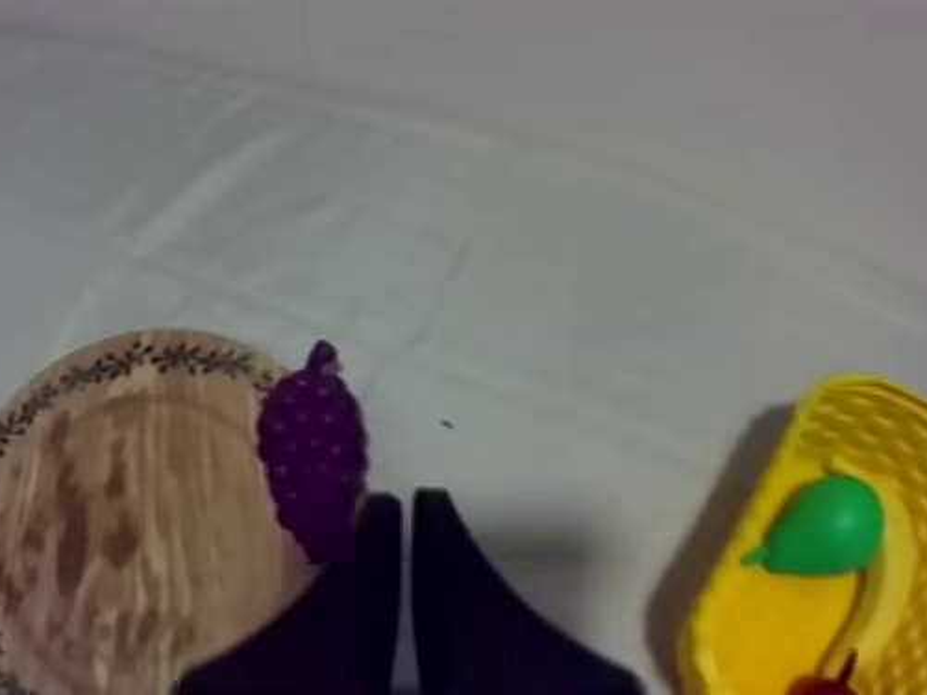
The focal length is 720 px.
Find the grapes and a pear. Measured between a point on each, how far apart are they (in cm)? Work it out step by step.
Grapes: pixel (313, 453), depth ≈ 38.8 cm
Pear: pixel (820, 529), depth ≈ 36.4 cm
Gap across the image ≈ 29.3 cm
Depth gap = 38.8 - 36.4 = 2.4 cm
Total distance = sqrt(gap across the image^2 + depth gap^2) = sqrt(29.3^2 + 2.4^2) = 29.4 cm
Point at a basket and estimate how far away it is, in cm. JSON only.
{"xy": [922, 463], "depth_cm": 37.2}
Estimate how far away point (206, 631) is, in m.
0.397
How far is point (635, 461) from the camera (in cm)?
44.1
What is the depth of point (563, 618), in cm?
40.0
